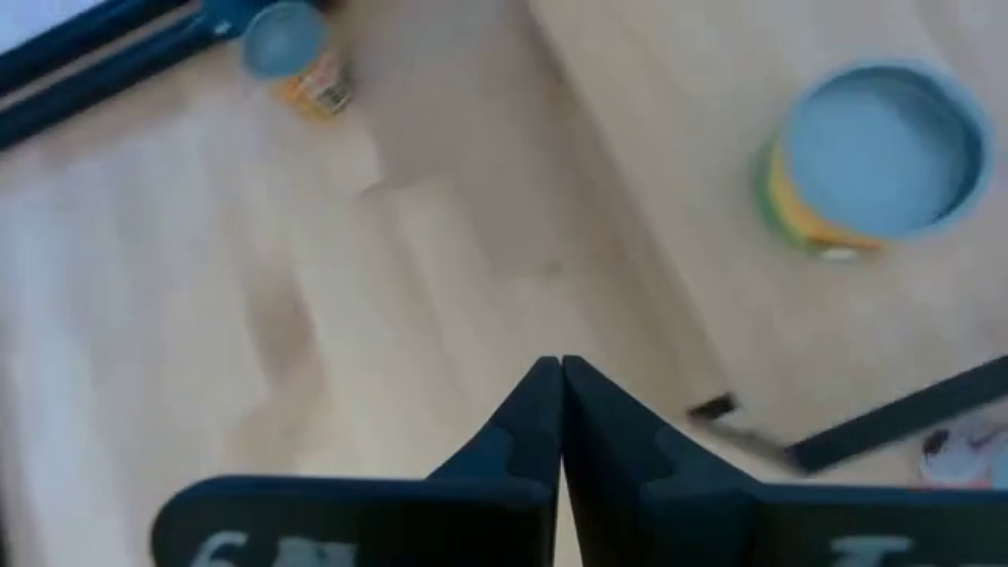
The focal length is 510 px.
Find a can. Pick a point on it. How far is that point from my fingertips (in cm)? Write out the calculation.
Where the fingertips would meet: at (555, 378), depth ≈ 11.0 cm
Can: at (292, 52), depth ≈ 36.7 cm
Forward = object depth - fingertip depth = 36.7 - 11.0 = 25.7 cm
Right of the fingertips ≈ -16.7 cm
Down from the fingertips ≈ -19.1 cm
Total distance = sqrt(forward^2 + right^2 + down^2) = sqrt(25.7^2 + (-16.7)^2 + (-19.1)^2) = 36.1 cm
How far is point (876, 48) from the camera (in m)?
0.212
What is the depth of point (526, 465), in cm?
6.1
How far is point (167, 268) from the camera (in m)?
0.417
